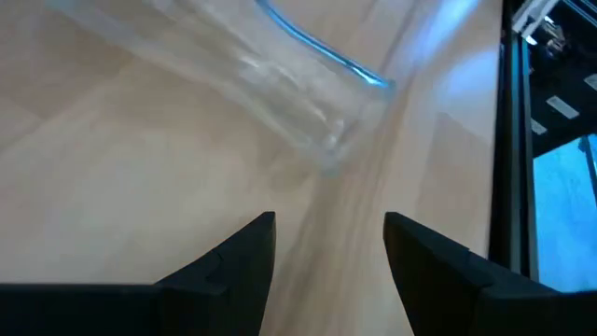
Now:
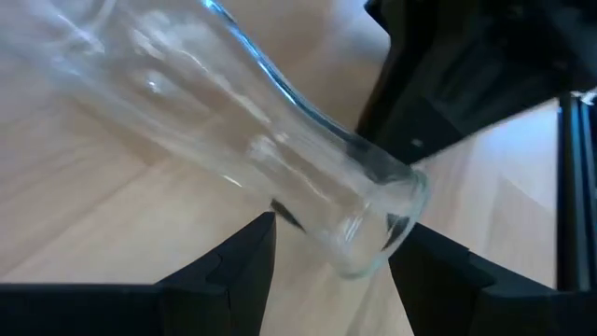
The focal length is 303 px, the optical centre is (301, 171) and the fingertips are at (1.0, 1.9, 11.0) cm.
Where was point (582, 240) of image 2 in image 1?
[516, 174]
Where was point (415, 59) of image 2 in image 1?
out of view
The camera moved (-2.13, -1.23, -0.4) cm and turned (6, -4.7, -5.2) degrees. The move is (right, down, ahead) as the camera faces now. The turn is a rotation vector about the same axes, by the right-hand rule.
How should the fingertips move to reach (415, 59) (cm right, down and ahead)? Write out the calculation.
In image 1: out of view, so can't triangulate
Estimated depth ~ 11.1 cm
Right of the camera = (x - centre x) * depth / focal length = (415 - 301) * 11.1 / 303 = 4.2 cm
Down from the camera = (y - centre y) * depth / focal length = (59 - 171) * 11.1 / 303 = -4.1 cm
From the fingertips = (right, down, depth) - fingertips = (4.2, -4.1, 11.1) - (1.0, 1.9, 11.0) = (3.2, -6.0, 0.1) cm
Between the fingers? no
